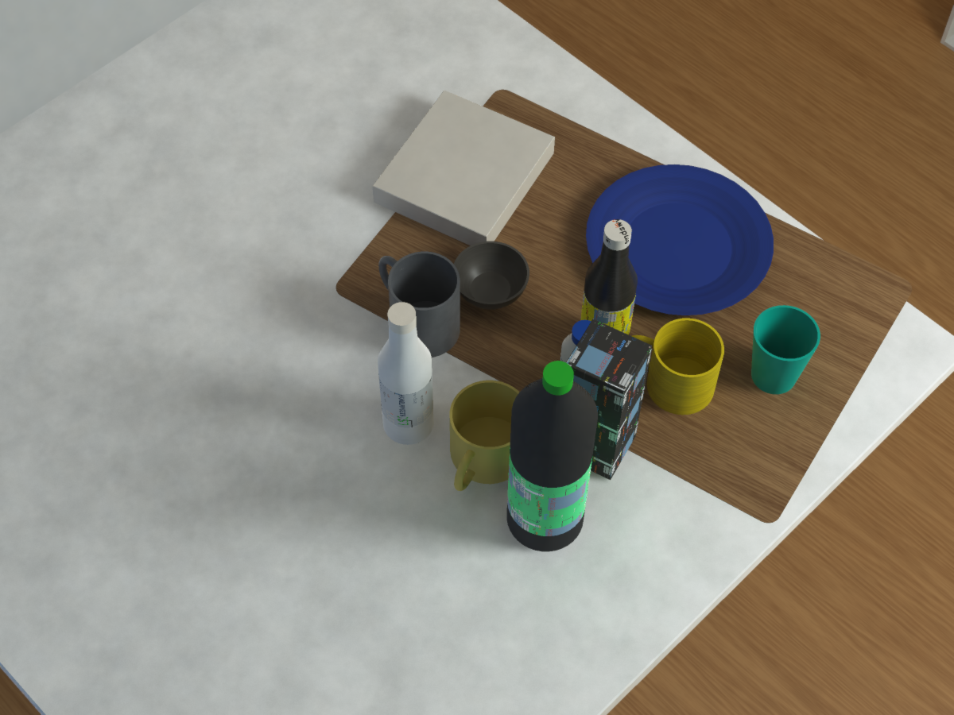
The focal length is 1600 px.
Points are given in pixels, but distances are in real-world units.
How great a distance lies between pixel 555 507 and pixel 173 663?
1.463 ft

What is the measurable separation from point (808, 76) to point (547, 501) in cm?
197.4

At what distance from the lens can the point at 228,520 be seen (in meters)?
1.817

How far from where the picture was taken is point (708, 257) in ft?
6.600

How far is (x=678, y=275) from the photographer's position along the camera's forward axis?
1.997m

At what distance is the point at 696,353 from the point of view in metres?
1.916

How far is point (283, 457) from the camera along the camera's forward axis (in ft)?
6.107

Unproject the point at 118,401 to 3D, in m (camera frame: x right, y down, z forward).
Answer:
(-0.426, 0.053, 1.900)

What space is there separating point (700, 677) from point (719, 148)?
115.6 cm

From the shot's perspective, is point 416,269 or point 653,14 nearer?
point 416,269

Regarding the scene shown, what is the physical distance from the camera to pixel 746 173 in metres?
3.264

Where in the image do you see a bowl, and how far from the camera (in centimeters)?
(491,274), 199.6 centimeters

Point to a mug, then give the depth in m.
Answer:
(686, 357), 1.929 m

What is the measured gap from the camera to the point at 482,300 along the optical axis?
6.478 ft

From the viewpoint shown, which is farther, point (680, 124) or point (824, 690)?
point (680, 124)

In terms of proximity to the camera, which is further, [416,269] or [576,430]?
[416,269]

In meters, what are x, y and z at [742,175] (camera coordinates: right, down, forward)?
(0.543, -0.373, 3.262)

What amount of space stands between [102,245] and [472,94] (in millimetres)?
535

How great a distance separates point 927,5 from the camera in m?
3.520
